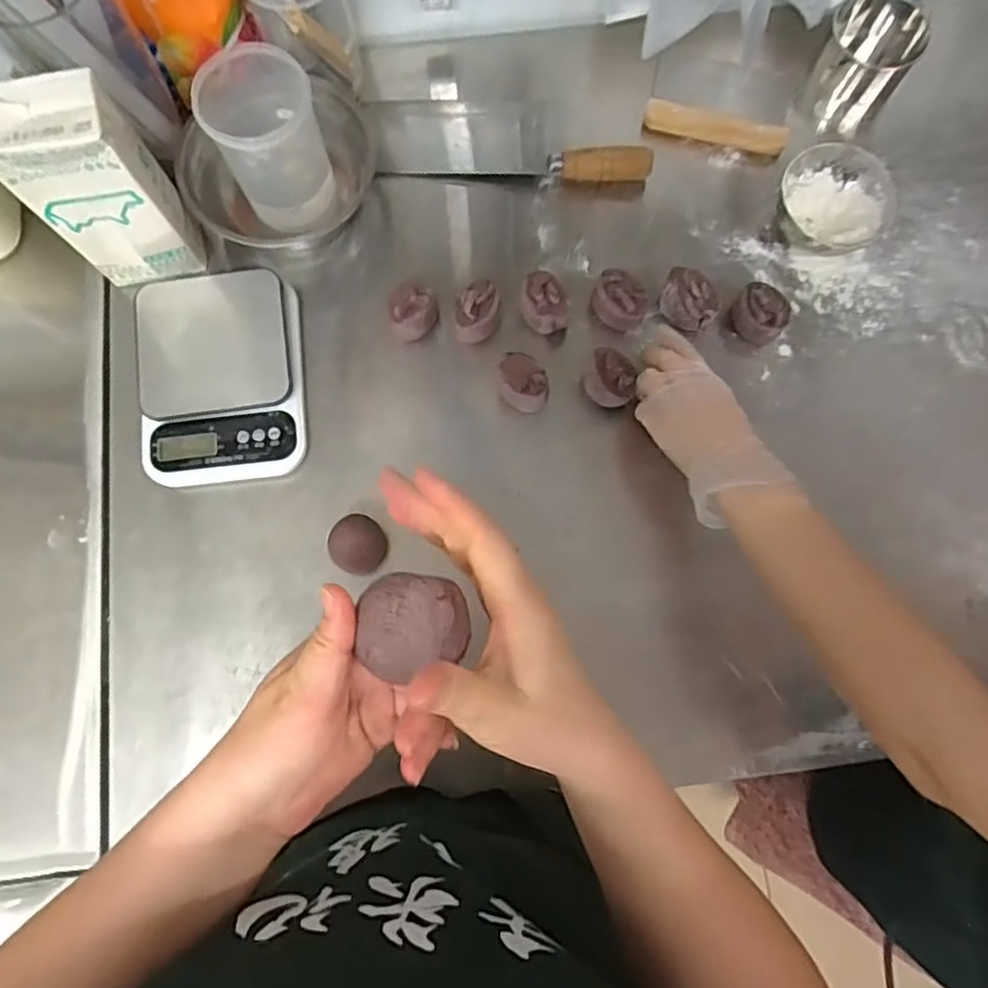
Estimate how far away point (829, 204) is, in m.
0.60
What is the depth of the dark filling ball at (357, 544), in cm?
58.6
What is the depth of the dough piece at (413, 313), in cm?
63.0
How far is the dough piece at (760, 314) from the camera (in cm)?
62.4
